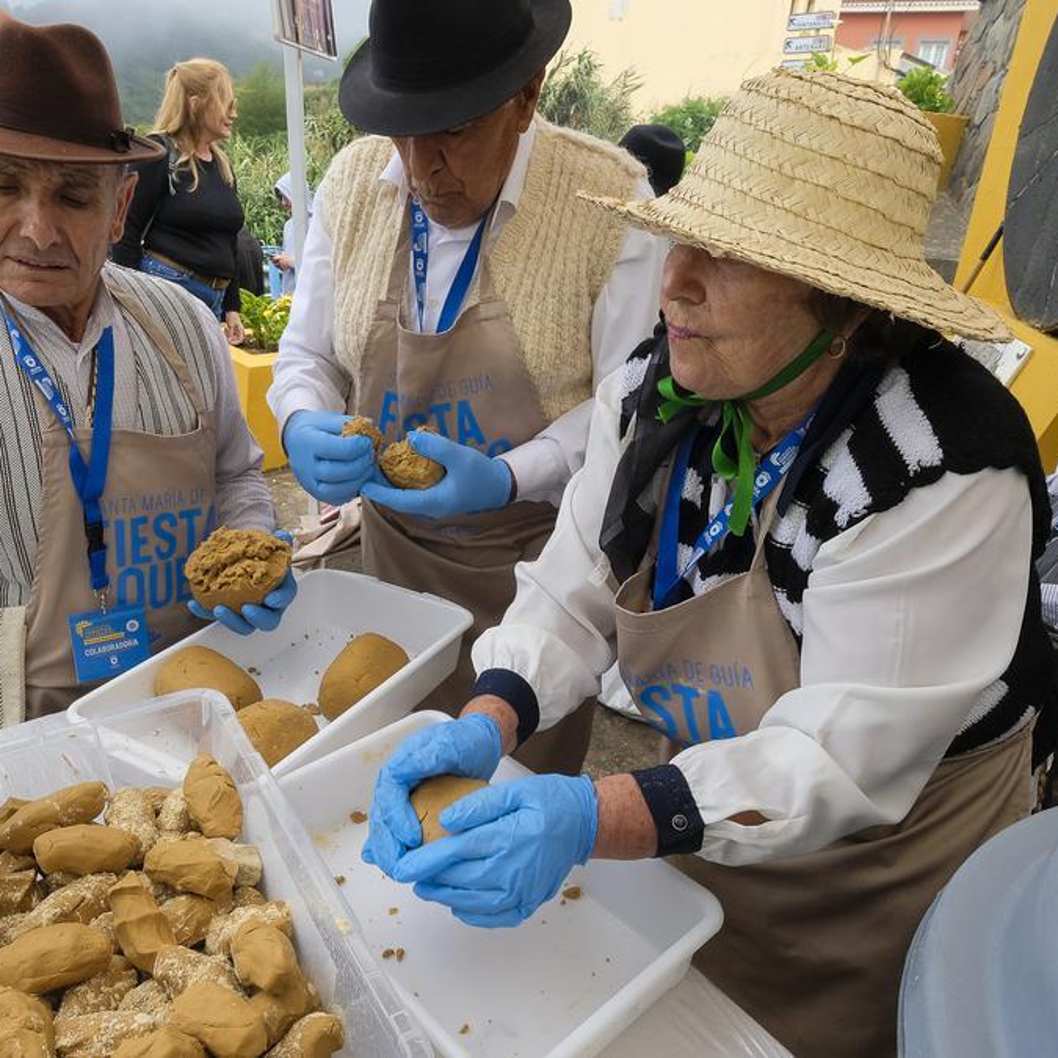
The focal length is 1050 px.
Ranking the wide-brimmed straw hat seen at (822, 195) and the blue lanyard seen at (101, 436) by depth, the farther comes out as the blue lanyard.
The camera depth at the lanyard id badge seen at (86, 474) is 1.179 m.
The camera depth at the spot at (735, 455) is 0.978 m.
In the real scene, the spot at (66, 57) and the wide-brimmed straw hat seen at (822, 195) are separated by 0.775 m, point to point.
The distance separating the blue lanyard seen at (101, 436) and the lanyard id badge seen at (86, 474) is roughly 0.046 m.
